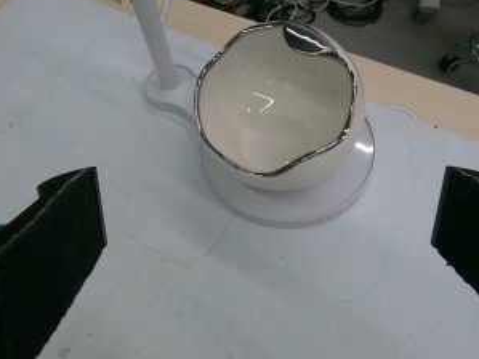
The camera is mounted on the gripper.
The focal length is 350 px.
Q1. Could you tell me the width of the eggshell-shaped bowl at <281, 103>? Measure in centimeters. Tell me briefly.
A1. The width of the eggshell-shaped bowl at <281, 103> is 12.1cm.

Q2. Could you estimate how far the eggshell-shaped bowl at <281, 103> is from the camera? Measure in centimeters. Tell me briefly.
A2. The eggshell-shaped bowl at <281, 103> is at a depth of 33.2cm.

